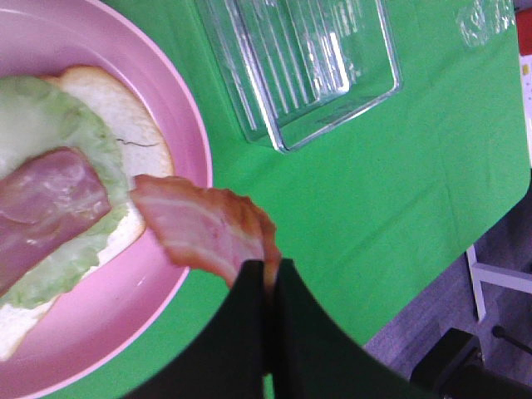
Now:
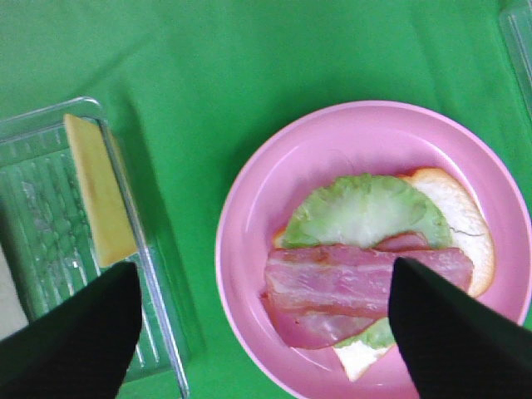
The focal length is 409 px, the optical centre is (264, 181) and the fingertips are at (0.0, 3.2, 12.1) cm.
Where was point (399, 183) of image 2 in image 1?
[40, 86]
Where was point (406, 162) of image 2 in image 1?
[56, 59]
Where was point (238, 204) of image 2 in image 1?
out of view
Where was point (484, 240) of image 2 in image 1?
[159, 150]
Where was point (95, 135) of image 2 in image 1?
out of view
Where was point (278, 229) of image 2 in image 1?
out of view
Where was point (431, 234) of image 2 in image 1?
[93, 149]
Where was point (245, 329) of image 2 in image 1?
out of view
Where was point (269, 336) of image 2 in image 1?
out of view
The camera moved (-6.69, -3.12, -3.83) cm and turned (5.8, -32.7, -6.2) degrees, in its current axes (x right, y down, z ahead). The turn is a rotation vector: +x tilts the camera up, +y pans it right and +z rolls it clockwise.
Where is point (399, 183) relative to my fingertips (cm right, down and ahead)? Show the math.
Match in image 1: (40, 86)
Lens distortion: small
With the camera's turn undone = (40, 86) rotated by (-5.8, 32.7, 6.2) degrees = (301, 129)
Shift in x = 301 − 399 = -98 px
Pixels from centre = 301 − 264 = 37 px
Depth = (focal length × move right − pixels from centre × move ahead) / shift = (409 × (-6.69) − 37 × (-3.83)) / (-98) = (-2736.21 − (-141.71)) / (-98) = -2594.5 / (-98) = 26.5 cm
Right of the camera = (x − centre x) × depth / focal length = (399 − 264) × 26.5 / 409 = 8.7 cm
Down from the camera = (y − centre y) × depth / focal length = (183 − 181) × 26.5 / 409 = 0.1 cm
Offset = (right, down, depth) − fingertips = (8.7, 0.1, 26.5) − (0.0, 3.2, 12.1) = (8.7, -3.1, 14.4) cm
Between the fingers? no
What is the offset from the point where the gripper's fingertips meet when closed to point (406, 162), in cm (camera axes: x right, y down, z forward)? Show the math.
Match in image 1: (56, 59)
Lens distortion: small
With the camera's turn undone = (56, 59) rotated by (-5.8, 32.7, 6.2) degrees = (317, 106)
Shift in x = 317 − 406 = -89 px
Pixels from centre = 317 − 264 = 53 px
Depth = (focal length × move right − pixels from centre × move ahead) / shift = (409 × (-6.69) − 53 × (-3.83)) / (-89) = (-2736.21 − (-202.99)) / (-89) = -2533.22 / (-89) = 28.5 cm
Right of the camera = (x − centre x) × depth / focal length = (406 − 264) × 28.5 / 409 = 9.9 cm
Down from the camera = (y − centre y) × depth / focal length = (162 − 181) × 28.5 / 409 = -1.3 cm
Offset = (right, down, depth) − fingertips = (9.9, -1.3, 28.5) − (0.0, 3.2, 12.1) = (9.9, -4.5, 16.4) cm
Between the fingers? no
